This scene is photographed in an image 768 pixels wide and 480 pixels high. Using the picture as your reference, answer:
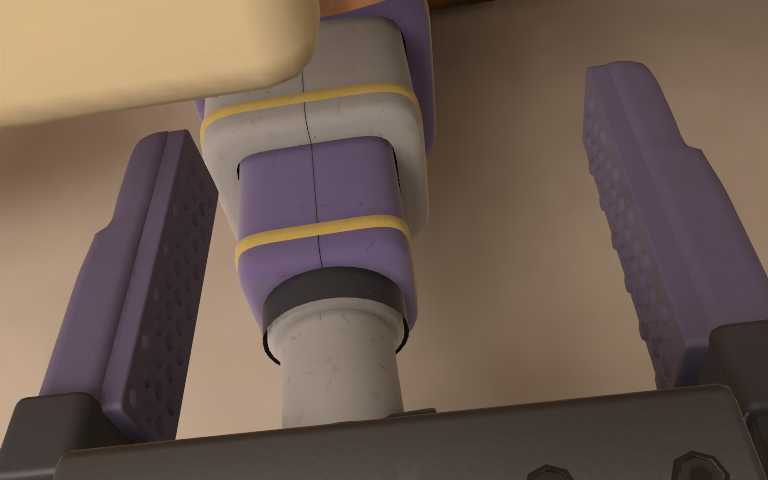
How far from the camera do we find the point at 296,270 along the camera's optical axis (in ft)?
1.834

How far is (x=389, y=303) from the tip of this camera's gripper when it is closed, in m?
0.437

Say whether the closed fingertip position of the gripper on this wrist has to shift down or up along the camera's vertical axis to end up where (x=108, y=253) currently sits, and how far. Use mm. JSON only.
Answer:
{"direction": "down", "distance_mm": 21}

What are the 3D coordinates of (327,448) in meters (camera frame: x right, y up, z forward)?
(-0.006, -0.021, 0.070)

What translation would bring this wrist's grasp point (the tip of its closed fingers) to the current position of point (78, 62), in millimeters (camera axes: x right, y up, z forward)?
(-27, -4, -69)

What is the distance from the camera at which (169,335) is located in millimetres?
107

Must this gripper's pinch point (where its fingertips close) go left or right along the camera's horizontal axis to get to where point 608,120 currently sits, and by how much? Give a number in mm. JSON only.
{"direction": "right", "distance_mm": 34}

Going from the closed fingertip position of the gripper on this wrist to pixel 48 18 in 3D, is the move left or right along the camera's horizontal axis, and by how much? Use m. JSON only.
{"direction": "left", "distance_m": 0.028}

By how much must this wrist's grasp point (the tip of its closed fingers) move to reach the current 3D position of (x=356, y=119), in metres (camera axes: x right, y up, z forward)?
(-0.025, 0.085, 0.487)

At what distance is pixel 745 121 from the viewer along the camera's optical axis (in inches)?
41.09

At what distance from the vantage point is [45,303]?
96.3 centimetres

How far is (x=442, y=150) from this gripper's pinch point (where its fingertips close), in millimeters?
950

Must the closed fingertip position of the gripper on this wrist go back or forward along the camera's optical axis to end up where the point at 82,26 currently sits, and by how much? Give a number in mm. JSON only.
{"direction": "back", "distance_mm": 71}

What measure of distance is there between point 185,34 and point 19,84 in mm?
15

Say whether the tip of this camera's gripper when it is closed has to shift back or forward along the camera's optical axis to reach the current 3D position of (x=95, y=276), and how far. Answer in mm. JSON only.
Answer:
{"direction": "back", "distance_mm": 24}

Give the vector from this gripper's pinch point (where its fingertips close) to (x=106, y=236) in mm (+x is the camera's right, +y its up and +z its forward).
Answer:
(-44, -19, -18)

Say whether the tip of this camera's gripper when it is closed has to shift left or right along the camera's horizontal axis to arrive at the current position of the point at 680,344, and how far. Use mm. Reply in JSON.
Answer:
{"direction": "right", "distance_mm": 34}

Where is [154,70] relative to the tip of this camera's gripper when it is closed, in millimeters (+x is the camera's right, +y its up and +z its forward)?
(-21, -5, -67)
